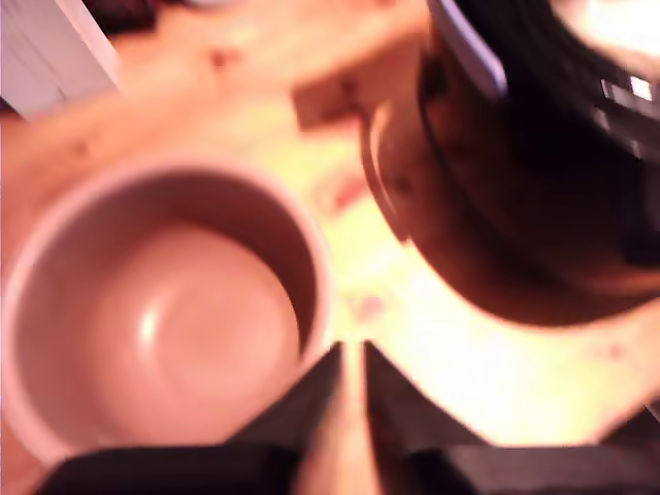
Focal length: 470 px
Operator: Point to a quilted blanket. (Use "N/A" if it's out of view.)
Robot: N/A
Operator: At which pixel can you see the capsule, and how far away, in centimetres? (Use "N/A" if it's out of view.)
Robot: N/A
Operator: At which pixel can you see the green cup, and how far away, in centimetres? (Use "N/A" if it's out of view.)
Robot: N/A
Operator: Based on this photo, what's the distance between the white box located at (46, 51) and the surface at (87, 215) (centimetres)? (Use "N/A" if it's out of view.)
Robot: My estimate is 18.6 centimetres.
